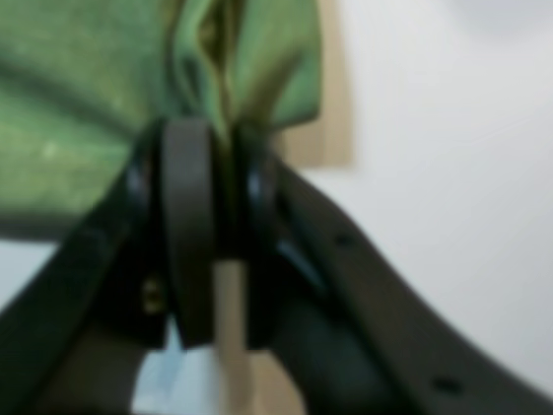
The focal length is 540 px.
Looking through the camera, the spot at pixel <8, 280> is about 4.6 inches away.
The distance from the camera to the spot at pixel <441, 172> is 5.0 inches.
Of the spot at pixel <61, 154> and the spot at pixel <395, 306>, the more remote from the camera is the spot at pixel <61, 154>.
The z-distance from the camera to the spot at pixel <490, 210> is 5.1 inches.
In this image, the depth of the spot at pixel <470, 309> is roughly 5.0 inches.
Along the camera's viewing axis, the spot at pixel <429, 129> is 5.0 inches out.
